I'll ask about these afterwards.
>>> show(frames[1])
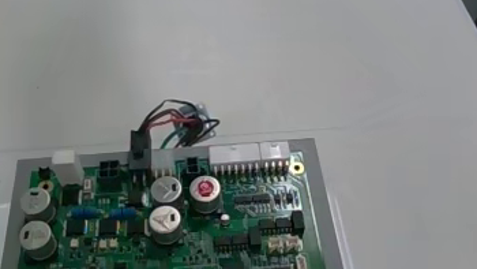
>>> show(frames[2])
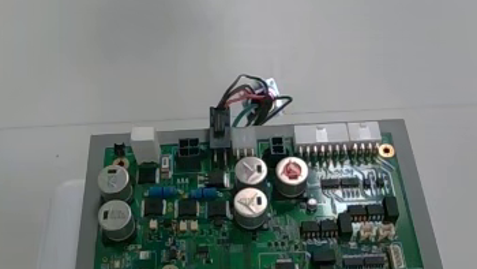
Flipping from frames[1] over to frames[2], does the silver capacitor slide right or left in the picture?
Left.
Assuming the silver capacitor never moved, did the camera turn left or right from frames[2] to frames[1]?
Left.
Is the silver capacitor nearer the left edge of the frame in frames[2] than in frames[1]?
Yes.
